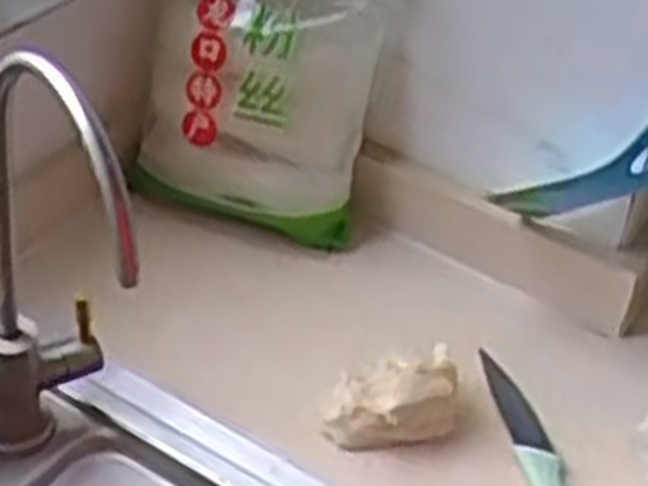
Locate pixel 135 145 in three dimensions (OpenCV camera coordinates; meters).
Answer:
(-0.119, -0.061, 0.792)

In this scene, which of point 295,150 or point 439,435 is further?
point 295,150

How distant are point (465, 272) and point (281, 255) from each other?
0.377 ft

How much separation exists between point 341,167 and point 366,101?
4.6cm

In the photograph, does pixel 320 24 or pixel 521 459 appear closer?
pixel 521 459

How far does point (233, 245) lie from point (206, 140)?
67 millimetres

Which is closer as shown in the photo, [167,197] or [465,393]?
[465,393]

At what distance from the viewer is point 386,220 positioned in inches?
31.90

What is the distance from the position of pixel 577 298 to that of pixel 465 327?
0.235 feet

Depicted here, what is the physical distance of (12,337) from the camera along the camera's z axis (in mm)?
616

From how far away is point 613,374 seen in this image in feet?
2.40

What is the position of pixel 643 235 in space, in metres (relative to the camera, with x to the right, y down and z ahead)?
(0.198, -0.005, 0.796)

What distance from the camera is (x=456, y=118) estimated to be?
0.77 meters

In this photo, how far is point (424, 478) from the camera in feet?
2.15

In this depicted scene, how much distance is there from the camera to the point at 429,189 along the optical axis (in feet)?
2.56

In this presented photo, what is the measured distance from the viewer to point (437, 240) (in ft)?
2.61

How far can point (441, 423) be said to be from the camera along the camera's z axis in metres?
0.67

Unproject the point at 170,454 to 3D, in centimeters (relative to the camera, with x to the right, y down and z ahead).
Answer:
(-7.9, 11.0, 65.5)

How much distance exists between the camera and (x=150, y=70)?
0.78 metres

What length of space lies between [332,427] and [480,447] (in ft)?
0.26

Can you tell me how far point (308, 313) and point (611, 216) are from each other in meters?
0.19
